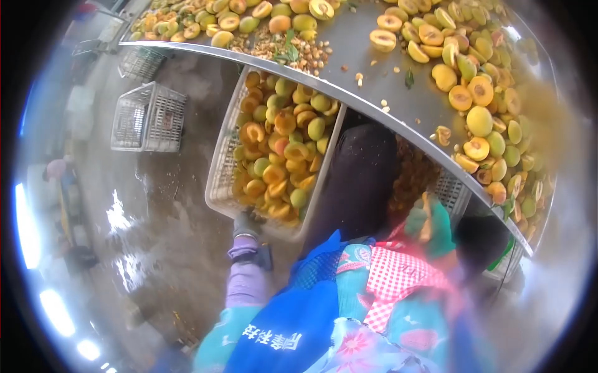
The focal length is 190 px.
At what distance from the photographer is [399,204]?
68.3 cm

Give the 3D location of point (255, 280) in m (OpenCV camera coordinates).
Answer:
(-0.123, 0.224, 0.395)

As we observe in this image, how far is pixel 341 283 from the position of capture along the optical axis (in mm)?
224

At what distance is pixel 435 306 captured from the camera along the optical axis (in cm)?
16.7

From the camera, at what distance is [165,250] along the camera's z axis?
41.15 inches

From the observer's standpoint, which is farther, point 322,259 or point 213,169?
point 213,169

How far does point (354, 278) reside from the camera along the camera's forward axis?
0.229m

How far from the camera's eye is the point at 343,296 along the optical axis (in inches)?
8.06

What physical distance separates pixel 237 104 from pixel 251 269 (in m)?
0.500

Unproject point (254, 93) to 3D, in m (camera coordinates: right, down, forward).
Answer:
(-0.183, -0.317, 0.587)

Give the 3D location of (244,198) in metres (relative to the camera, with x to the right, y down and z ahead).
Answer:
(-0.233, 0.051, 0.684)

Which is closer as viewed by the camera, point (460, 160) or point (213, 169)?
point (460, 160)

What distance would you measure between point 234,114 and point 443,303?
0.699 metres

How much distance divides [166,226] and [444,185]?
1587 mm

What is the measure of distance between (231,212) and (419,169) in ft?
2.378

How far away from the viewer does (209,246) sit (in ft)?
3.083

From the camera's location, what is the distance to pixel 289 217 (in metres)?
0.598

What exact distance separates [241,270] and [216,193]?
0.326 metres

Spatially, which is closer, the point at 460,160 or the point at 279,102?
the point at 460,160

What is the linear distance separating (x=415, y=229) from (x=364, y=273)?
0.531 feet

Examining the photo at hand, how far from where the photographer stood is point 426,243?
292 millimetres
